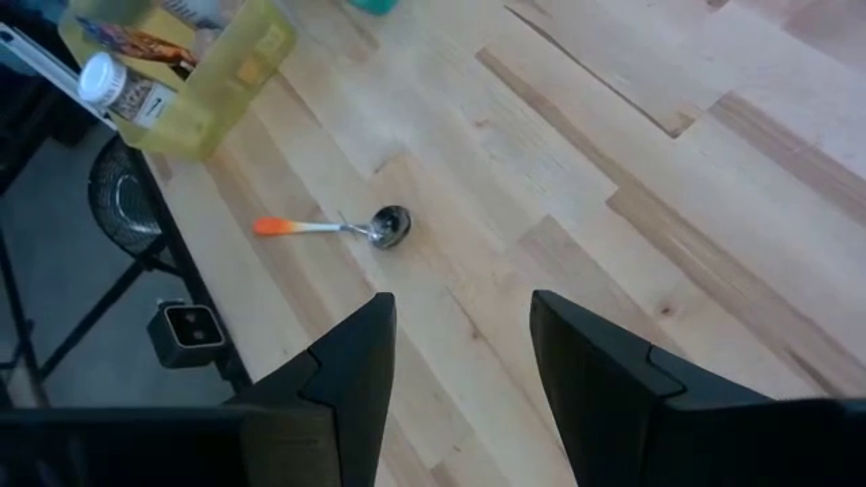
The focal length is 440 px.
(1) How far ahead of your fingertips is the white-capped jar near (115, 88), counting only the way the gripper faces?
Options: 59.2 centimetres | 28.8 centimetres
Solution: 28.8 centimetres
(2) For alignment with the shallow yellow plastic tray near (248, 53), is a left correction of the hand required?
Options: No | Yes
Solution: Yes
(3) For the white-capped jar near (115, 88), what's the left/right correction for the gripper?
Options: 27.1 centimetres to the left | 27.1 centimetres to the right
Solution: 27.1 centimetres to the left
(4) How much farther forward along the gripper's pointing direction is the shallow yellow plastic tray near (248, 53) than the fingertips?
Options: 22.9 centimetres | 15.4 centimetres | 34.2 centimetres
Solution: 34.2 centimetres
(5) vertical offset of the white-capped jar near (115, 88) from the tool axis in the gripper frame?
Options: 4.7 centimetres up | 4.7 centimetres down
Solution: 4.7 centimetres up
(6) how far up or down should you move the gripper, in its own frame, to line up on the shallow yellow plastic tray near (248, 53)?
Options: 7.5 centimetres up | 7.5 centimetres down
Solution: 7.5 centimetres up
